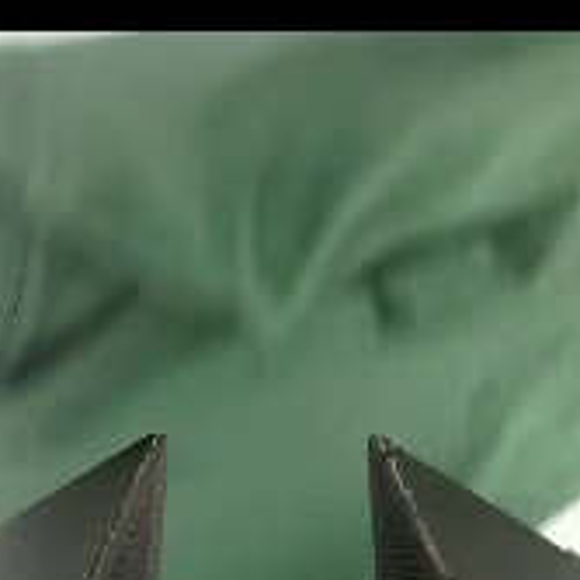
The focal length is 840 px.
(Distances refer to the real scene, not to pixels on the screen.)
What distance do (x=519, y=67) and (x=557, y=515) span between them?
0.942ft

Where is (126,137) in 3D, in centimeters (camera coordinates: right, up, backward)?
(-5.4, 5.1, -27.9)

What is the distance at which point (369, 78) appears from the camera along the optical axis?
1.096 feet

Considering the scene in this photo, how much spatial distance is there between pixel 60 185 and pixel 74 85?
0.03 m

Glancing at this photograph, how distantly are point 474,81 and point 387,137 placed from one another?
5.3 cm

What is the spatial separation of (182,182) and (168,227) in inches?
0.66

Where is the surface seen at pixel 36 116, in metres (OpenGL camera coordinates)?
(-0.078, 0.054, -0.260)

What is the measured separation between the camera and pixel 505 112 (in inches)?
15.16

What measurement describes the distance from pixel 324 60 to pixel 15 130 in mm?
121

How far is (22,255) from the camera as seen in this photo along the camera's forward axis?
26.7cm

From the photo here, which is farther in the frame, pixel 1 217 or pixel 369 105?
pixel 369 105

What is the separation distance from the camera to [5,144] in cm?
25.6

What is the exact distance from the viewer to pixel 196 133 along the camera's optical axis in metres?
0.29

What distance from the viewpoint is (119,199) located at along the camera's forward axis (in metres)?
0.28

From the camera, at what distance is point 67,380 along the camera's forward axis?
0.29m

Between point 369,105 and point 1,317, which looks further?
point 369,105

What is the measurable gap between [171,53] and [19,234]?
0.08 metres

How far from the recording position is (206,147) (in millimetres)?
298

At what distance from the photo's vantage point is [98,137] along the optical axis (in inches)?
10.76

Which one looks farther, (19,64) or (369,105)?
(369,105)

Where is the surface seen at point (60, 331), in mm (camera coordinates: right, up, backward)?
(-78, -14, -282)
